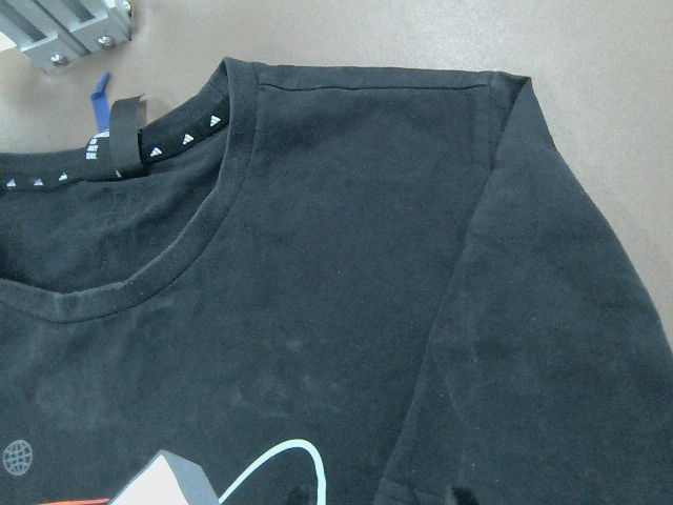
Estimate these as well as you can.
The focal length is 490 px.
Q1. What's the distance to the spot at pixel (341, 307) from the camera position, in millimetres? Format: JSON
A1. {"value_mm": 238}

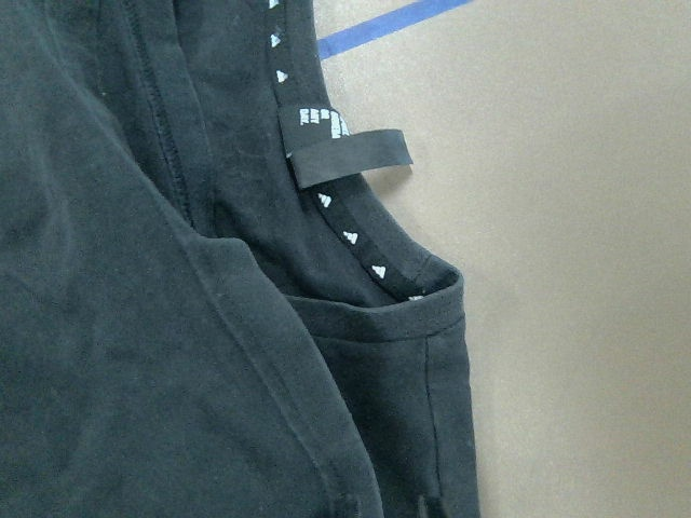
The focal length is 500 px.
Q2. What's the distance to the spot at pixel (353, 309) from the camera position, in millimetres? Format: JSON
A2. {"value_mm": 197}

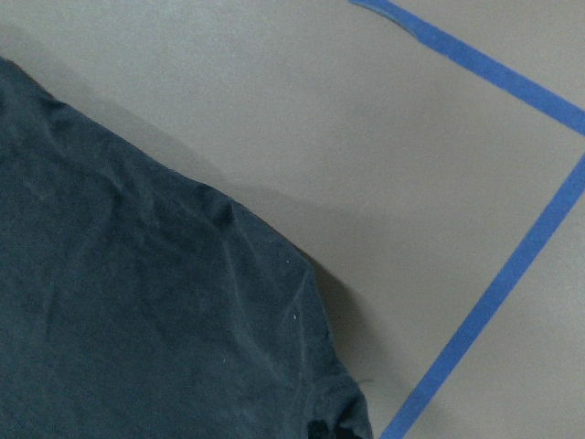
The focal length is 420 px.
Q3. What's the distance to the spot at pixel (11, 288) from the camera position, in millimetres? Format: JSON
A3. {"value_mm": 261}

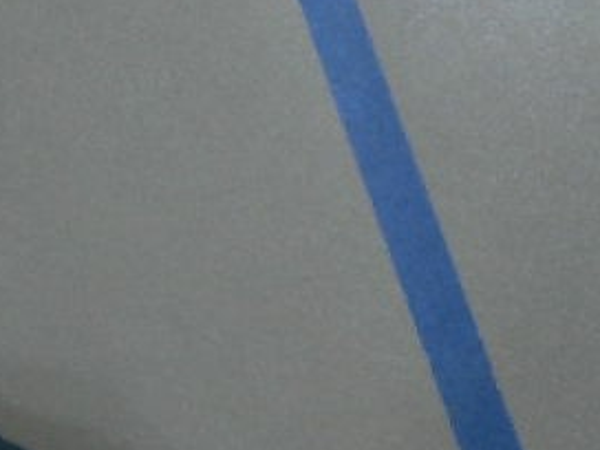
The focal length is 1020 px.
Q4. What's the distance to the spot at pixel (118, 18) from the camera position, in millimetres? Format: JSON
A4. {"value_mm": 196}

